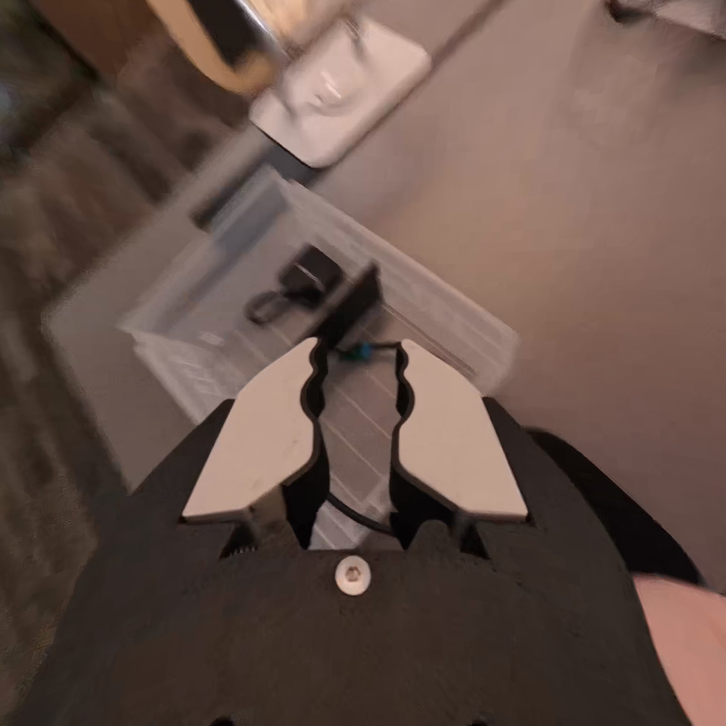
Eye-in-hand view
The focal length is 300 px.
Behind pixel 450,100, at a greater camera distance, sits pixel 132,188, by 1.20 m.
Behind pixel 510,194, at a greater camera distance, sits pixel 132,277, by 0.10 m.
The z-distance from the camera to pixel 81,377 is 0.42 m.
